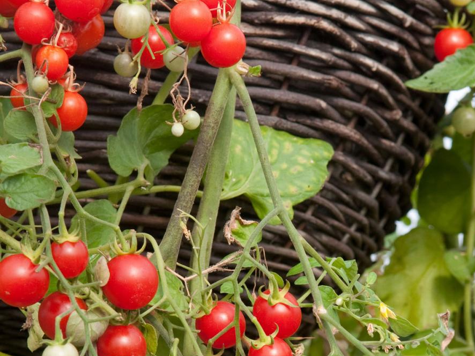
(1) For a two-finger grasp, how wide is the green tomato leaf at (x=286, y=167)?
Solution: 42 millimetres
